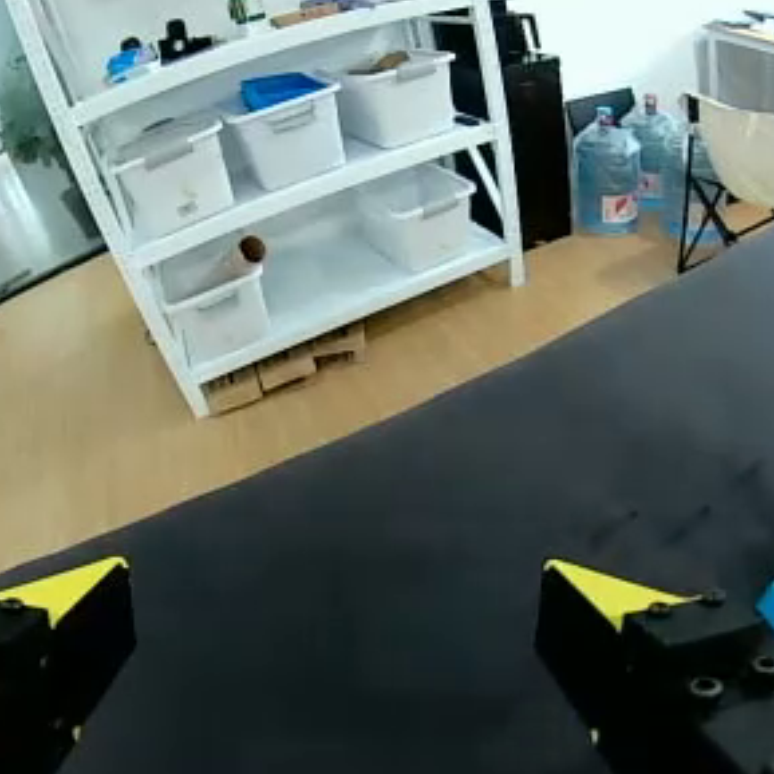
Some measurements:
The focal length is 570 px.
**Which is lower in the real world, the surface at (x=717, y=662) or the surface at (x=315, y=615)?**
the surface at (x=315, y=615)

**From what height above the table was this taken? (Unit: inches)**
12.9 in

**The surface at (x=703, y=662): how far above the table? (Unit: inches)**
9.6 in

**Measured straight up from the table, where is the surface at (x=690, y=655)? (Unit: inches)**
9.7 in

